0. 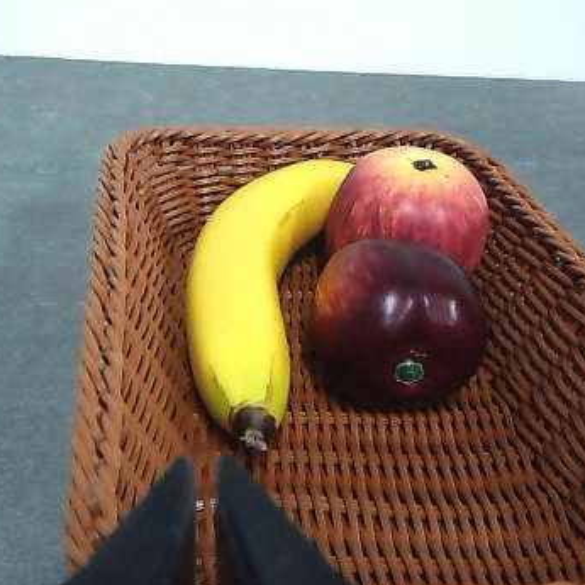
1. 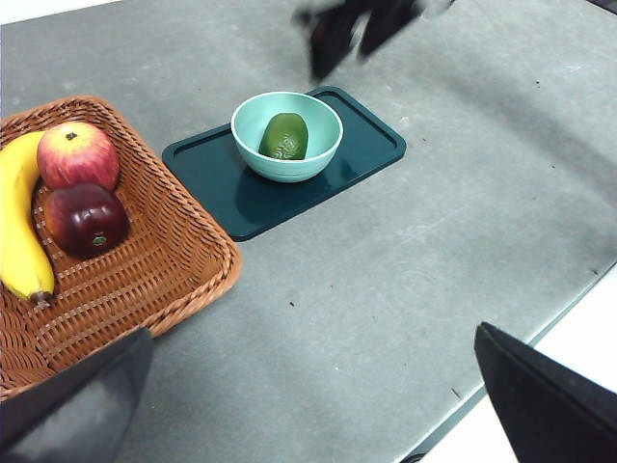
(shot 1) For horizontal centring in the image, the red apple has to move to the right.
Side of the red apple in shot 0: right.
